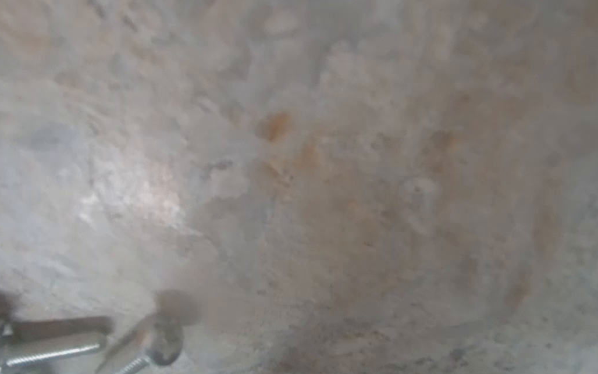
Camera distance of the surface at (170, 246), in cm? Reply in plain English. The camera sees the surface at (170, 246) at a depth of 7.3 centimeters.
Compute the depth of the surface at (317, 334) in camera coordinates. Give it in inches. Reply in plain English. The surface at (317, 334) sits 3.2 inches from the camera.
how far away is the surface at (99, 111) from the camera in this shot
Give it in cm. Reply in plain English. The surface at (99, 111) is at a depth of 6.2 centimeters.
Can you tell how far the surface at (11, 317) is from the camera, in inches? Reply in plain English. In camera coordinates, the surface at (11, 317) has a depth of 3.3 inches.
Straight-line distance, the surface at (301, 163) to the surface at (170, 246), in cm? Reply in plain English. From the surface at (301, 163) to the surface at (170, 246) it is 2.9 centimeters.
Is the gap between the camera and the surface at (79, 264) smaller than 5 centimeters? No.
